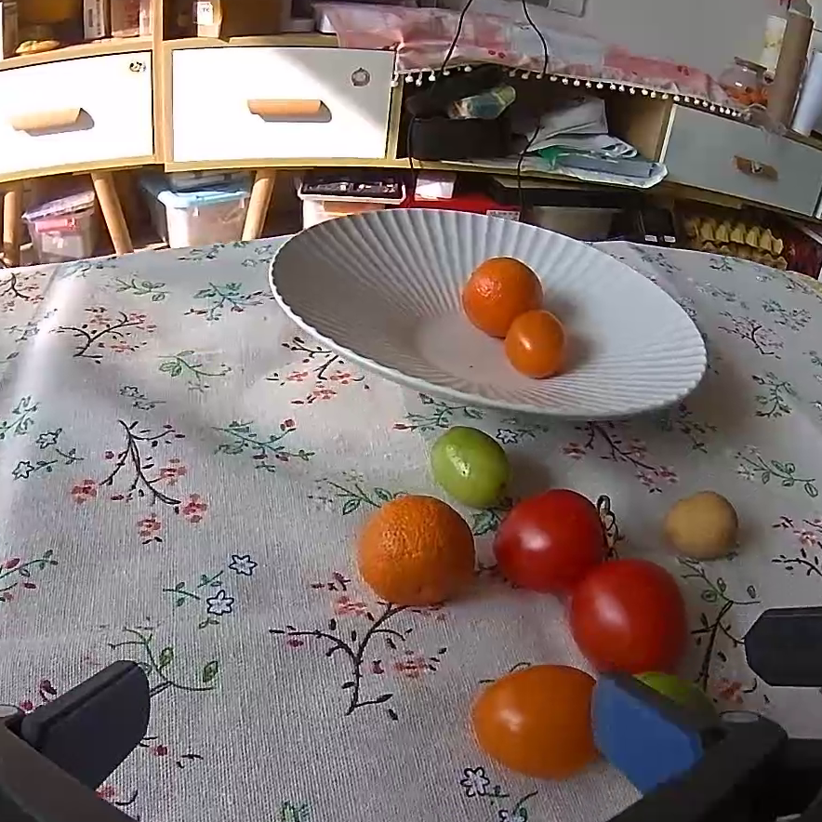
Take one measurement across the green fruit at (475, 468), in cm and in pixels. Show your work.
Physical span ≈ 3.0 cm
Endpoints: (429, 458), (511, 477)
Span in the image = √((511 − 429)² + (477 − 458)²) = 84 px
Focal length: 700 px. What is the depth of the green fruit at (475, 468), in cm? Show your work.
Distance from the camera = focal length × physical span ÷ span in the image = 700 × 3.0 ÷ 84 = 25.0 cm
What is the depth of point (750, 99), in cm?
110.5
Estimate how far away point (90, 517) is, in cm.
23.2
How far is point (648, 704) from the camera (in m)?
0.108
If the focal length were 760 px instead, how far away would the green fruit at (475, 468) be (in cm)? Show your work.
Distance from the camera = focal length × physical span ÷ span in the image = 760 × 3.0 ÷ 84 = 27.1 cm
